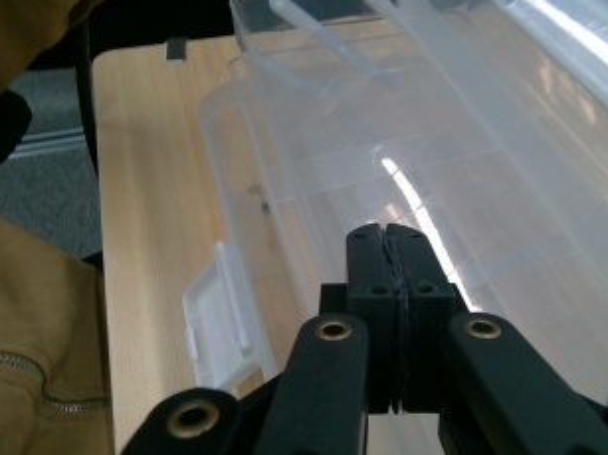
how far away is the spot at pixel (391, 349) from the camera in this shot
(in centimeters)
It's about 7.9 cm away.
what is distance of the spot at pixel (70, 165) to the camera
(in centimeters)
The spot at pixel (70, 165) sits about 126.7 cm away.
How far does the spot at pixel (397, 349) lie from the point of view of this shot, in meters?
Estimated at 0.079 m.
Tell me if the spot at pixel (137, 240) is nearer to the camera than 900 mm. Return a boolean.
True
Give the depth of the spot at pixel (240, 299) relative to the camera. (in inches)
Roughly 8.2 in.
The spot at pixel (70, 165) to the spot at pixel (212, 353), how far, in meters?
~1.218 m
